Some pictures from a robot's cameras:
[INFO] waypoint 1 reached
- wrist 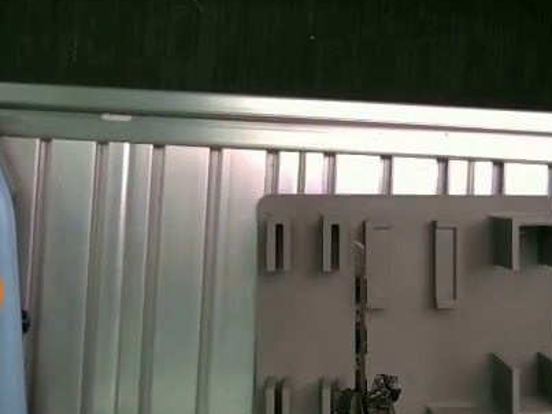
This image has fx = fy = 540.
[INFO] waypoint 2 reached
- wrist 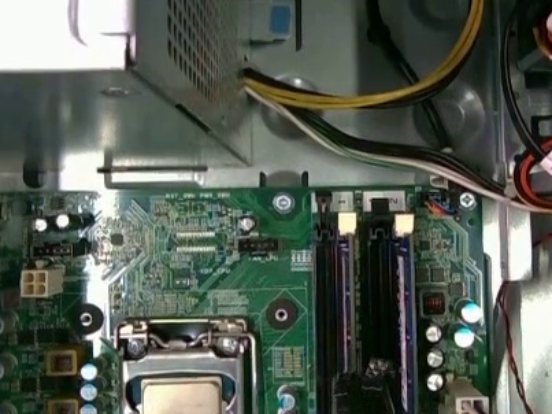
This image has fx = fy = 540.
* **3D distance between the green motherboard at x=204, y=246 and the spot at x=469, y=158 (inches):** 4.5
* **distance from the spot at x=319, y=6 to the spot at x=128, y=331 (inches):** 6.0
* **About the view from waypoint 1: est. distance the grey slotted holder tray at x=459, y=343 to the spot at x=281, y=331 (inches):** 4.8
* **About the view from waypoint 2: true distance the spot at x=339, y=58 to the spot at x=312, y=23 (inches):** 0.7
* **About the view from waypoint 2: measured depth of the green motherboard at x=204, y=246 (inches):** 8.6
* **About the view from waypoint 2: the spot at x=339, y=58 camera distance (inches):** 8.9
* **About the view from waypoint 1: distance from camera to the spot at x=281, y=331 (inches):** 14.7
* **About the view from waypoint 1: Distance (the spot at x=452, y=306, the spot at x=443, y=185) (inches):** 3.3
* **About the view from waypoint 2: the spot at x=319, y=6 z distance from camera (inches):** 9.0
